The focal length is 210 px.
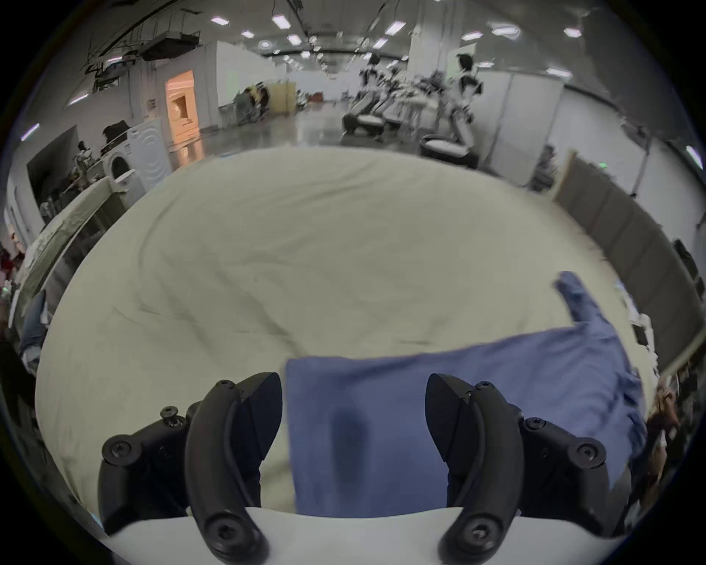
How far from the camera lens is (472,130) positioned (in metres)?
2.63

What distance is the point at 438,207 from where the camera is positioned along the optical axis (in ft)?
1.32

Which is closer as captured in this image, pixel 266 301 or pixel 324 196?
pixel 266 301

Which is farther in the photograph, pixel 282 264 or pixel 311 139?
pixel 311 139

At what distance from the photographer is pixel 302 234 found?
0.30m

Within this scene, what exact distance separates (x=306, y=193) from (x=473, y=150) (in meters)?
2.51

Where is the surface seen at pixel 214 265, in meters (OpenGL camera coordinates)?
(-0.191, 0.025, -0.247)

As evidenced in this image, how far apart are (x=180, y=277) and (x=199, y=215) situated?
0.585 ft

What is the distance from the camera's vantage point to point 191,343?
17.4 centimetres

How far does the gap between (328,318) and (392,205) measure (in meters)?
0.28

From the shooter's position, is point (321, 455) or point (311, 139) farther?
point (311, 139)

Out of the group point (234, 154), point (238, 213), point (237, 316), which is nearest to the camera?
point (237, 316)

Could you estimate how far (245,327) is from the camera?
0.19 metres

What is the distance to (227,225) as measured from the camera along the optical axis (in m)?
0.31

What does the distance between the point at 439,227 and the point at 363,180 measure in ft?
0.73

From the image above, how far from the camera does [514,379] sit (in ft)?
0.55

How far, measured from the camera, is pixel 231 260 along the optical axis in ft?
0.84

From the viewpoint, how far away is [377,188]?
0.43 meters

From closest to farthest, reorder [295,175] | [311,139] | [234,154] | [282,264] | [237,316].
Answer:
1. [237,316]
2. [282,264]
3. [295,175]
4. [234,154]
5. [311,139]

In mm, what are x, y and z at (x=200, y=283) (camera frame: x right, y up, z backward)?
(-199, 0, -226)

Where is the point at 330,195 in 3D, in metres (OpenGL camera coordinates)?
(-0.046, 0.177, -0.393)

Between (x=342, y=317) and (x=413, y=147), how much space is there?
11.264 ft

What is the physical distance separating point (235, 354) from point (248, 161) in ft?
2.07
